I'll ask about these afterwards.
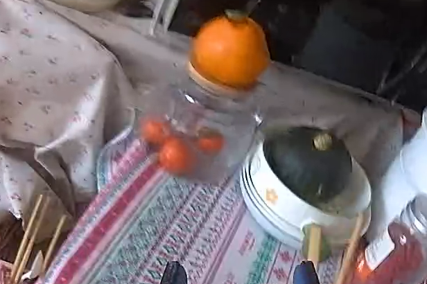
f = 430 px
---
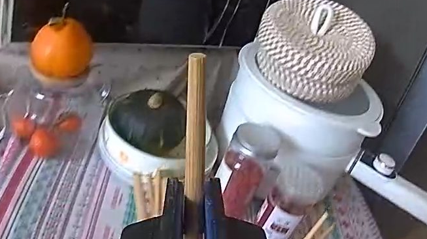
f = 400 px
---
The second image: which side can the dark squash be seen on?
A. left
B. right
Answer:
A. left
